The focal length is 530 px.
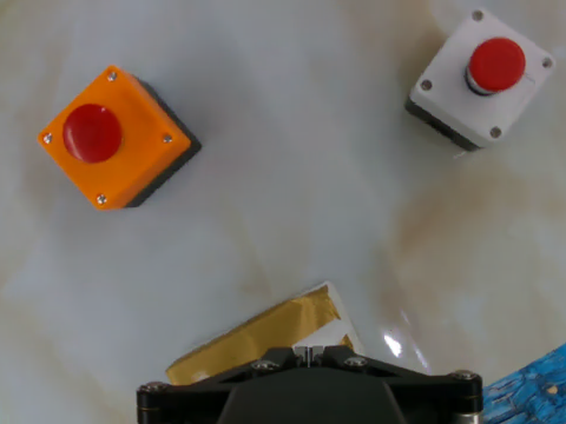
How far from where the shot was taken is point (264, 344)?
15.67 inches

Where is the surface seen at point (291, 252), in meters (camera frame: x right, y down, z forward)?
(0.007, 0.034, 0.447)

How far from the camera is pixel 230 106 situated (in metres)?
0.451

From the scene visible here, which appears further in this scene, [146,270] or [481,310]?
[146,270]

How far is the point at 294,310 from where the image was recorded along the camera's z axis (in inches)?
15.66

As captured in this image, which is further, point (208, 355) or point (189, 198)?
point (189, 198)

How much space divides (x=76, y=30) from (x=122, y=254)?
19.3 centimetres

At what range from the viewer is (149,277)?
460 millimetres

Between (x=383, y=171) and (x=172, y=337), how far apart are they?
22.7 cm

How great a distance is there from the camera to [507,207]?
42.9 centimetres

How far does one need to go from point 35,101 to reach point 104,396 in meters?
0.257

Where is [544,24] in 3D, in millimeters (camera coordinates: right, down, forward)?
(212, -152, 424)

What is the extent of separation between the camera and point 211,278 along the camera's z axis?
0.454m

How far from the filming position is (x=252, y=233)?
0.450 meters

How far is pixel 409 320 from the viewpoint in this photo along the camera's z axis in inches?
17.23

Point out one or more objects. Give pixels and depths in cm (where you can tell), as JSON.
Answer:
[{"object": "tissue box", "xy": [262, 339]}, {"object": "grey-white button", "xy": [482, 80], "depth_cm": 33.7}, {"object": "orange button", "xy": [114, 134], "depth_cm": 37.1}]

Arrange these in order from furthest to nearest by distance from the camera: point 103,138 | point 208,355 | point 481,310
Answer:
point 481,310 > point 208,355 > point 103,138

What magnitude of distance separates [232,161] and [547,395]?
32.4 centimetres
